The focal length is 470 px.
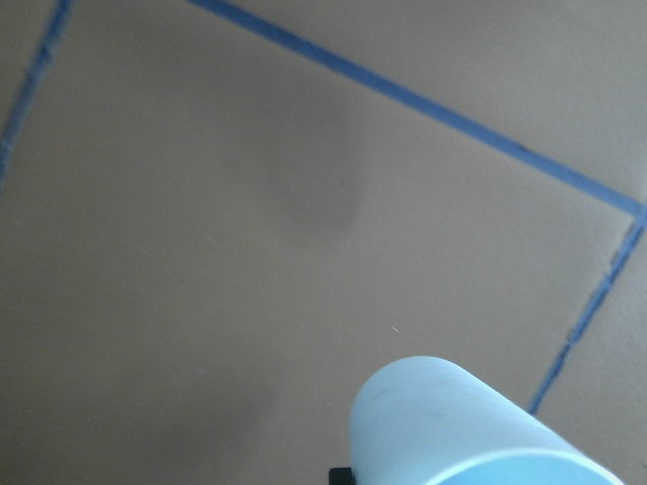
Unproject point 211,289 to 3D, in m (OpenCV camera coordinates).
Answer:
(-0.079, 0.031, 0.331)

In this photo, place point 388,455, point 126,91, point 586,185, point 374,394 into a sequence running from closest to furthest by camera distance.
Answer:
point 388,455 < point 374,394 < point 126,91 < point 586,185

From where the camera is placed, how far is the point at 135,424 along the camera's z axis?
34.4 centimetres

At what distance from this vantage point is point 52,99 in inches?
11.96

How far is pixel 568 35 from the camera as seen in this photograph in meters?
0.313

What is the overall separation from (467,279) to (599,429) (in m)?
0.167

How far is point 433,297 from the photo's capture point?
1.115ft

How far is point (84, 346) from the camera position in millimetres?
333

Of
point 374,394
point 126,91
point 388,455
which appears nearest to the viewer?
point 388,455

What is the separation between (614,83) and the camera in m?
0.320

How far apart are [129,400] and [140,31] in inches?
9.98

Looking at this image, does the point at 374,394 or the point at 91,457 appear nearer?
the point at 374,394

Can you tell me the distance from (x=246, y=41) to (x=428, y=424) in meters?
0.259

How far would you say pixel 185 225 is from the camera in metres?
0.324

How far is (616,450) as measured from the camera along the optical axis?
1.215ft

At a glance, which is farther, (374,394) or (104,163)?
(104,163)

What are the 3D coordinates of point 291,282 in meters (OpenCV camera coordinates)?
(-0.023, 0.026, 0.332)

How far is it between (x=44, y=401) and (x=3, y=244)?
0.382ft

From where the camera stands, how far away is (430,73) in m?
0.312

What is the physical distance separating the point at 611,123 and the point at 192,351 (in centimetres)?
33.5

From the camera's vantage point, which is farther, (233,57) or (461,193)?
(461,193)

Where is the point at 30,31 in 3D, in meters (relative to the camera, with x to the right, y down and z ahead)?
(-0.186, -0.135, 0.296)

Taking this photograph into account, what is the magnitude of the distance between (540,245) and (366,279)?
5.01 inches
